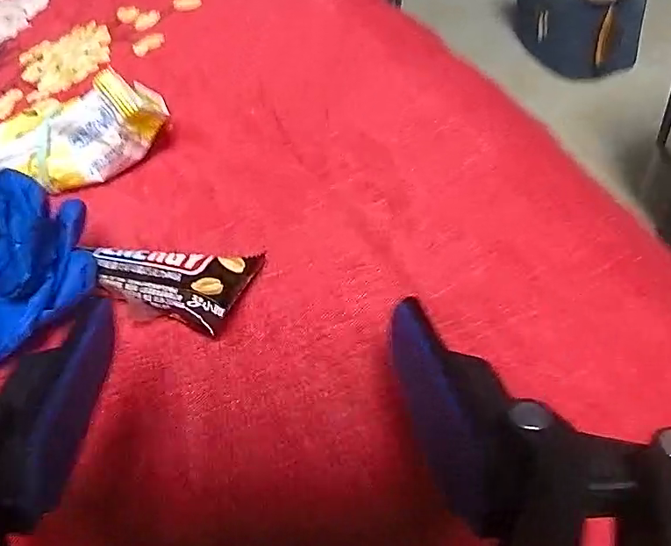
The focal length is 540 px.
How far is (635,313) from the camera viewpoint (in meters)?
0.150

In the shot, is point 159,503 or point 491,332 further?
point 491,332

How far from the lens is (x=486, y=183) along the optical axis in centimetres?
18.5

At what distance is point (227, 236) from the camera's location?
186mm

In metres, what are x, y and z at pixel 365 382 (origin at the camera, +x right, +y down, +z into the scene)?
(0.009, 0.030, 0.147)

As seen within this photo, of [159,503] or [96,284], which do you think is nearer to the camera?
[159,503]

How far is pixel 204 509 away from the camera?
12.7 cm

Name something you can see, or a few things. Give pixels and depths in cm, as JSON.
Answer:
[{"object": "glove", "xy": [9, 273], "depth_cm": 14.2}]

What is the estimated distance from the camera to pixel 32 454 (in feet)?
0.233

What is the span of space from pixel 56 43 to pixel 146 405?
267 mm

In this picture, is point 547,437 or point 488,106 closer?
point 547,437

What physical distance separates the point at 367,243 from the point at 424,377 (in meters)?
0.078

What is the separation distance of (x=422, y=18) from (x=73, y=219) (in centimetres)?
138.1

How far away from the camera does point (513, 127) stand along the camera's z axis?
0.202 metres

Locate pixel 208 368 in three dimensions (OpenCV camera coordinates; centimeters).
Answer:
(-3.6, 2.9, 15.4)

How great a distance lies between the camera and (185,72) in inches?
9.79

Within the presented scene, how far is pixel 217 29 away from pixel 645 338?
25.5 centimetres

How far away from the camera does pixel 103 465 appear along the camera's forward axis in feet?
0.443
